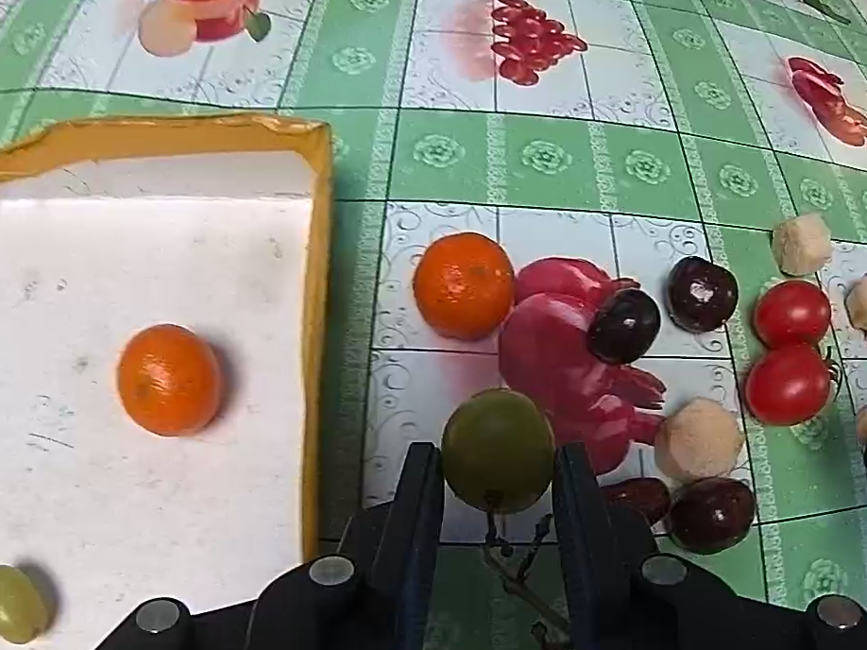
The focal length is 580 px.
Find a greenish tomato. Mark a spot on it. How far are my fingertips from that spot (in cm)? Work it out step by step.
Where the fingertips would meet: at (494, 461), depth ~ 13.1 cm
Greenish tomato: at (499, 450), depth ~ 11.9 cm
Forward = object depth - fingertip depth = 11.9 - 13.1 = -1.2 cm
Right of the fingertips ~ 0.1 cm
Down from the fingertips ~ -0.5 cm
Distance = sqrt(forward**2 + right**2 + down**2) = sqrt((-1.2)**2 + 0.1**2 + (-0.5)**2) = 1.3 cm
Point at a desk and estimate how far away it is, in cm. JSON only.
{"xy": [542, 152], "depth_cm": 26.1}
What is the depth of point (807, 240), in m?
0.231
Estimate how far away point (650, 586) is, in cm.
7.5
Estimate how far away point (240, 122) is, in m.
0.189
